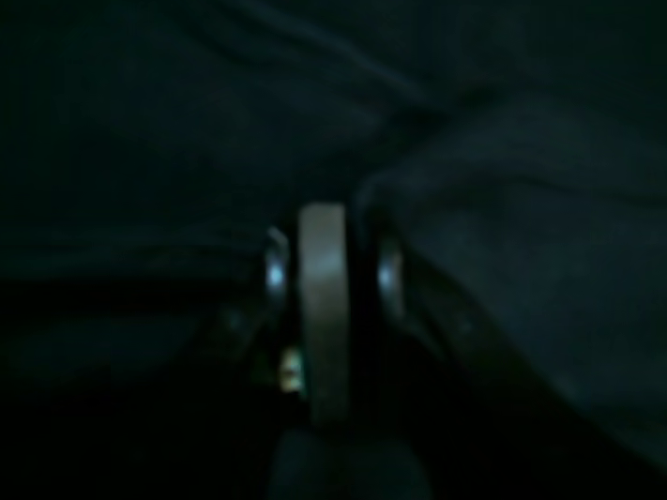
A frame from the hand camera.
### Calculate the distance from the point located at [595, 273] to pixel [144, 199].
roughly 0.131m

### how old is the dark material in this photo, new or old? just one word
unknown

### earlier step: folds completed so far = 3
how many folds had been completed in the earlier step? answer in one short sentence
3 folds had been completed.

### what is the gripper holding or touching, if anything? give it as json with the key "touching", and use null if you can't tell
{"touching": null}

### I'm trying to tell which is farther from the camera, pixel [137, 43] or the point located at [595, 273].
the point located at [595, 273]

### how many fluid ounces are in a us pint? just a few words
16 us fluid ounces

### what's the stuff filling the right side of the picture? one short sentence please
it looks like dark, folded fabric.

